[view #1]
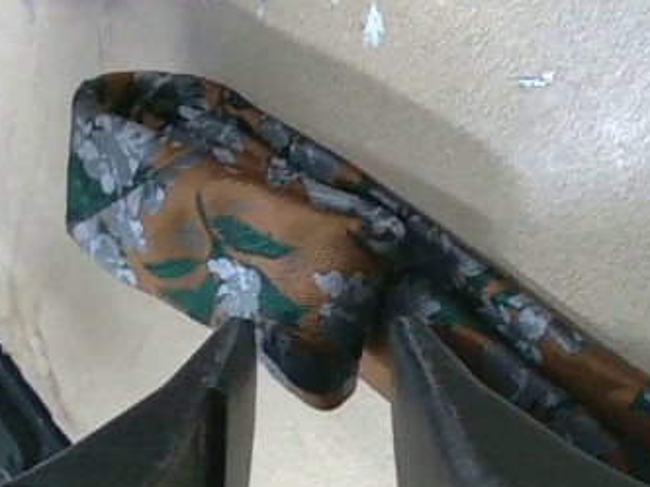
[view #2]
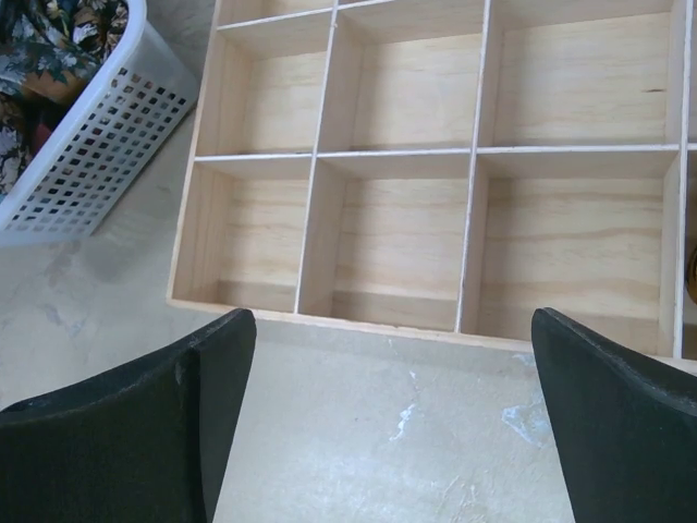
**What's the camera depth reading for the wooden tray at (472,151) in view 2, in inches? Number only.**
11

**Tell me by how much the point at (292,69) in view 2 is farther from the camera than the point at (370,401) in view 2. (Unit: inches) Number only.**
3

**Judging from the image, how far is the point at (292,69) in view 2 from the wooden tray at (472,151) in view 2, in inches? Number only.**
8

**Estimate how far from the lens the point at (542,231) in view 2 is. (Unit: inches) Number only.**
11

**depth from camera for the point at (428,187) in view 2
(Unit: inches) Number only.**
13

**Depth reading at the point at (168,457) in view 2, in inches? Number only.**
4

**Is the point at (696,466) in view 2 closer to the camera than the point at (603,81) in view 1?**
Yes

